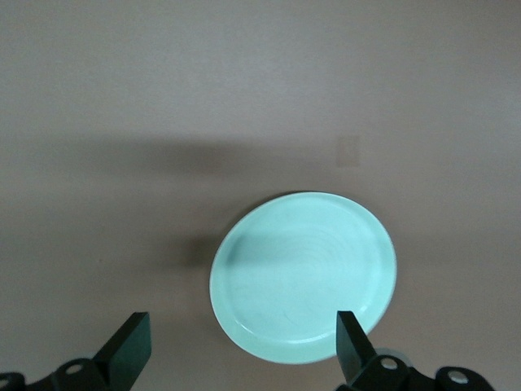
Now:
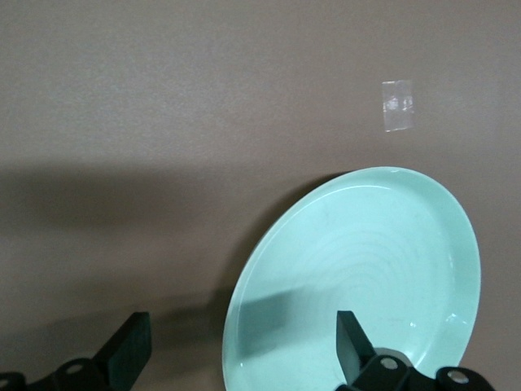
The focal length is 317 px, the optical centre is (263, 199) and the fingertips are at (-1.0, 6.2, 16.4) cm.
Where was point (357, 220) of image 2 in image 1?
[310, 221]
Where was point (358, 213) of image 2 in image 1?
[311, 217]
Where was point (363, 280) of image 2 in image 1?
[309, 259]
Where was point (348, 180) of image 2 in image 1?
[306, 196]
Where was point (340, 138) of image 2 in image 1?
[304, 168]
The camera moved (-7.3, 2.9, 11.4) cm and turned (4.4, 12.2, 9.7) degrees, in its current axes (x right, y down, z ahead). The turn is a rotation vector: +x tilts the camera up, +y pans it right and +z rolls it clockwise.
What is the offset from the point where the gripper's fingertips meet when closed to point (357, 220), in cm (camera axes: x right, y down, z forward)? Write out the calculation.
Match in image 1: (310, 221)
Lens distortion: small
Without the rotation = (310, 221) rotated by (-4.4, -12.2, -9.7) degrees = (248, 243)
Parallax in x = 248 − 357 = -109 px
Pixels from centre = 248 − 263 = -15 px
Depth = (focal length × move right − pixels from centre × move ahead) / parallax = (317 × (-7.3) − (-15) × 11.4) / (-109) = (-2314.1 − (-171)) / (-109) = -2143.1 / (-109) = 19.7 cm
Right of the camera = (x − centre x) × depth / focal length = (357 − 263) × 19.7 / 317 = 5.8 cm
Down from the camera = (y − centre y) × depth / focal length = (220 − 199) × 19.7 / 317 = 1.3 cm
From the fingertips = (right, down, depth) − fingertips = (5.8, 1.3, 19.7) − (-1.0, 6.2, 16.4) = (6.8, -4.9, 3.3) cm
Is that point where the fingertips would close? no
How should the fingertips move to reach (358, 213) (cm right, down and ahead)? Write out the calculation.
Match in image 1: (311, 217)
Lens distortion: small
Without the rotation = (311, 217) rotated by (-4.4, -12.2, -9.7) degrees = (248, 239)
Parallax in x = 248 − 358 = -110 px
Pixels from centre = 248 − 263 = -15 px
Depth = (focal length × move right − pixels from centre × move ahead) / parallax = (317 × (-7.3) − (-15) × 11.4) / (-110) = (-2314.1 − (-171)) / (-110) = -2143.1 / (-110) = 19.5 cm
Right of the camera = (x − centre x) × depth / focal length = (358 − 263) × 19.5 / 317 = 5.8 cm
Down from the camera = (y − centre y) × depth / focal length = (213 − 199) × 19.5 / 317 = 0.9 cm
From the fingertips = (right, down, depth) − fingertips = (5.8, 0.9, 19.5) − (-1.0, 6.2, 16.4) = (6.8, -5.3, 3.1) cm
Is that point where the fingertips would close? no
